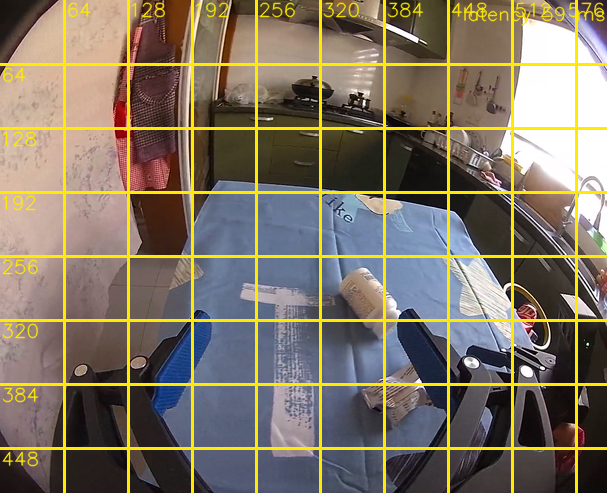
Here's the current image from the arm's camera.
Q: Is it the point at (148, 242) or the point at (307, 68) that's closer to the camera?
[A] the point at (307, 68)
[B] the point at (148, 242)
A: [B]
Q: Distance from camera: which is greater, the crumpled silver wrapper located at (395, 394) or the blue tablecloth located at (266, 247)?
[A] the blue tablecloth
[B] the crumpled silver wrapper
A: [A]
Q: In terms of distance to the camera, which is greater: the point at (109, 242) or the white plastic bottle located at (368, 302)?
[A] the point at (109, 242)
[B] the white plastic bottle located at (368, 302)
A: [A]
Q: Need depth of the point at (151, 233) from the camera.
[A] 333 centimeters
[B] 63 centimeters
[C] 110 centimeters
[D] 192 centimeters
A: [C]
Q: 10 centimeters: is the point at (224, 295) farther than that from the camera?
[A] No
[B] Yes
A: [B]
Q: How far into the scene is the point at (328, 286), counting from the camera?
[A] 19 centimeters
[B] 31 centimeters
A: [B]
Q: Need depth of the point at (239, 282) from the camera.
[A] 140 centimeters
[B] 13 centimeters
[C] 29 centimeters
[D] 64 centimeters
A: [C]
